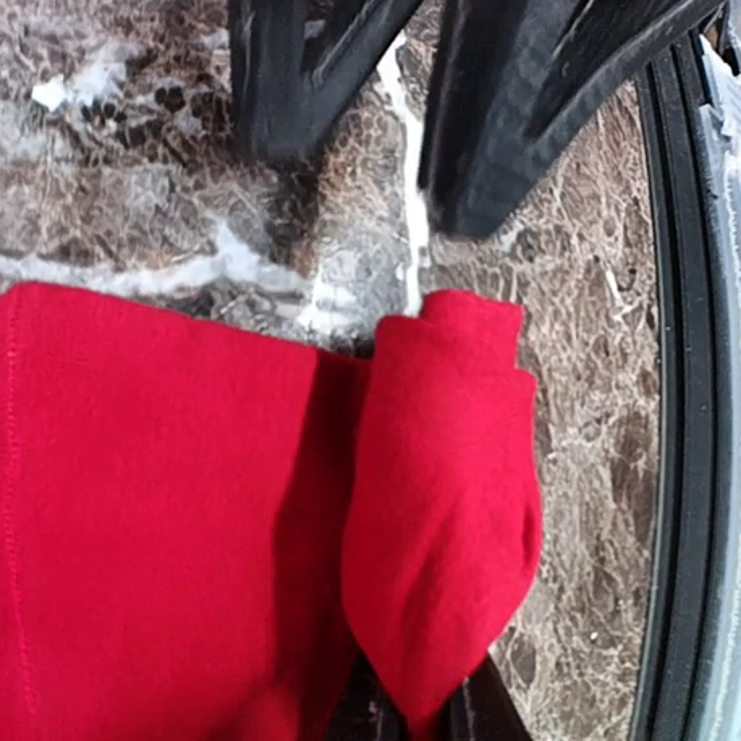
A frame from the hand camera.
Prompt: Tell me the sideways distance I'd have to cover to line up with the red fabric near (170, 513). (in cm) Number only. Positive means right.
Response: -4

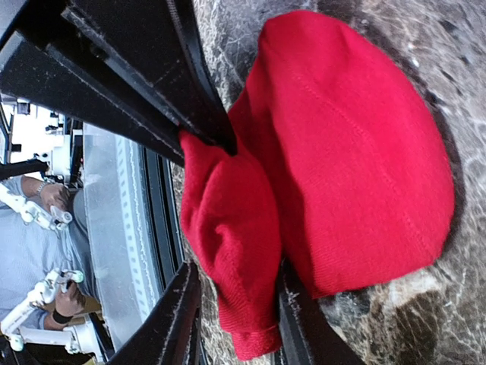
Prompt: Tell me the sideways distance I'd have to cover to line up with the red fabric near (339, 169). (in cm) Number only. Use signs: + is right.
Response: 3

